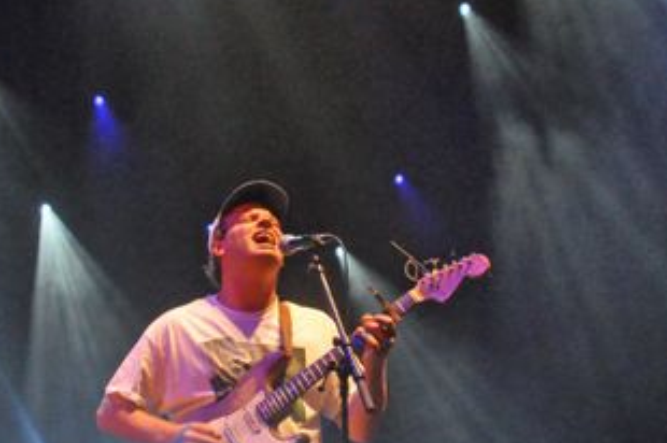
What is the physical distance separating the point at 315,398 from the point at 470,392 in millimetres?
8784

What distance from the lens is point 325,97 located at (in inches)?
467

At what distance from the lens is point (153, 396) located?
3.49m

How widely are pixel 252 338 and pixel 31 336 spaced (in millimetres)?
8967

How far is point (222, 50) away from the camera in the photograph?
38.1ft

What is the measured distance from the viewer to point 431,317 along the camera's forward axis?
12211mm

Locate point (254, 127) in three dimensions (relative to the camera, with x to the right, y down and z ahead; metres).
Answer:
(-0.84, -0.99, 11.96)

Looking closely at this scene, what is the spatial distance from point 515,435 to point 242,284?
8.72 meters

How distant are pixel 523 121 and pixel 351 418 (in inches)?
338

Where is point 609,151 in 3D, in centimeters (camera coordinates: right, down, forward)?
(277, -69, 1138)

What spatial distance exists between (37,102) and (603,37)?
5.83 m

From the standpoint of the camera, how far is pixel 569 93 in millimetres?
11415

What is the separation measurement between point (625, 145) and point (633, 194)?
0.51m

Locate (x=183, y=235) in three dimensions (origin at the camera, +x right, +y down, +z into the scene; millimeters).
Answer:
(-1632, 156, 12192)

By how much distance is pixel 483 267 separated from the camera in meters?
3.69

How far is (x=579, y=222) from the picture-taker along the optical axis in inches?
460

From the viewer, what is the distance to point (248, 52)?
38.3 ft

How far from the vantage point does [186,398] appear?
11.2 feet
